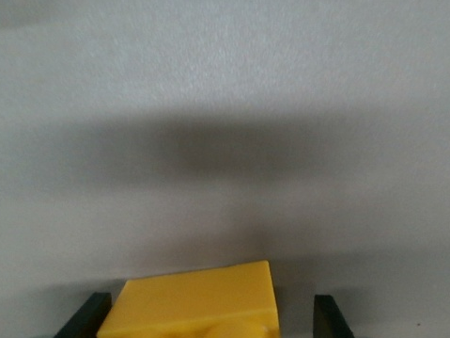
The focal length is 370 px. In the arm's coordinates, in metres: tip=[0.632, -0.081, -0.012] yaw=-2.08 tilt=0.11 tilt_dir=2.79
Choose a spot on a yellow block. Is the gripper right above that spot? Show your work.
Yellow block: pixel (193, 332)
Spot straight below the gripper: (214, 303)
Error right in the image ≈ -0.005 m
Error up in the image ≈ 0.012 m, after correcting for the viewing angle (in raw pixels, the point is below the landing spot)
Image right, in the arm's axes = (cos(yaw), sin(yaw)) = (cos(-2.08), sin(-2.08)) = (-0.487, -0.873)
Image up, in the arm's axes = (-sin(yaw), cos(yaw)) = (0.873, -0.487)
Move = error right × image right + error up × image up = -0.005 × (-0.487, -0.873) + 0.012 × (0.873, -0.487) = (0.013, -0.001) m
Target = tip + move = (0.632, -0.081) + (0.013, -0.001) = (0.645, -0.082) m
Distance to move = √(0.013² + (-0.001)²) = 0.013 m
Lined up (within 0.02 m)? 0.013 < 0.02, so yes
